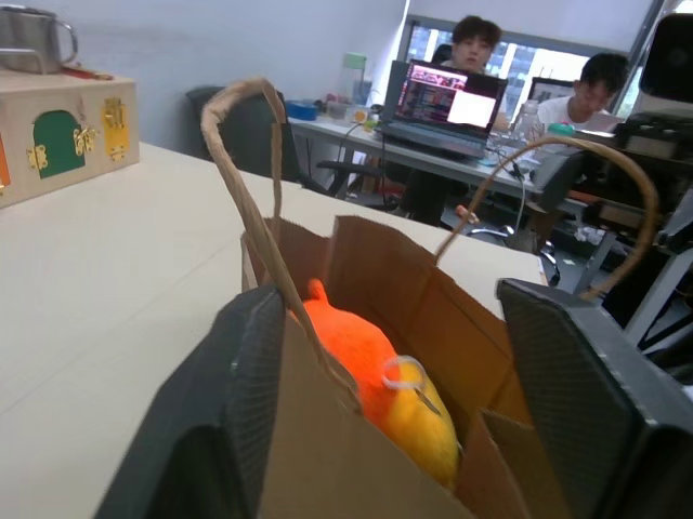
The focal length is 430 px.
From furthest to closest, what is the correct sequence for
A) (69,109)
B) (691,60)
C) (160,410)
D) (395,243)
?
(69,109)
(395,243)
(691,60)
(160,410)

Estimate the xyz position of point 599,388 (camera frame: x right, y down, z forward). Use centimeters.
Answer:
(3.8, 1.9, 6.4)

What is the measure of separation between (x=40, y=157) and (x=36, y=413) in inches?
17.33

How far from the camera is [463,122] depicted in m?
1.20

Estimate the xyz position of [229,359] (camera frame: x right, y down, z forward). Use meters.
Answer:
(-0.018, 0.015, 0.067)

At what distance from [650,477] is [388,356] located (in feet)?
0.66

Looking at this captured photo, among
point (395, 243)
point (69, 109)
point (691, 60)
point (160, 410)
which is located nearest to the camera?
point (160, 410)

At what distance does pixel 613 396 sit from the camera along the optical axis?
0.201 feet

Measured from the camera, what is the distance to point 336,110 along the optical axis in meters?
1.31

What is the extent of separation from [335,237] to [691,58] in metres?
0.24

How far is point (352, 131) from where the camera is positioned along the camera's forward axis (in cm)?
125.3

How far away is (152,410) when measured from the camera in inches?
2.48

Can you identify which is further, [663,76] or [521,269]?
[521,269]

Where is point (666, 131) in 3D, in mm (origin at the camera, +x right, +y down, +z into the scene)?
(154, -63, 201)

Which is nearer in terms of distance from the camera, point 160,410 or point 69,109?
point 160,410

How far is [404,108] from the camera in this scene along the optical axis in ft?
4.05

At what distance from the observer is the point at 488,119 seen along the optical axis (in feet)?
3.86

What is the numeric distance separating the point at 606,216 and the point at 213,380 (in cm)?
23.4

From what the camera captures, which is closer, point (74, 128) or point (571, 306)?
point (571, 306)

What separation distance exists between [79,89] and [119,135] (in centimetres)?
10.8

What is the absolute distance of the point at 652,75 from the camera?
21.0cm

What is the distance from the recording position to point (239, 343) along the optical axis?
0.231 feet

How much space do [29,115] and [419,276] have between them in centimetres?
56.1
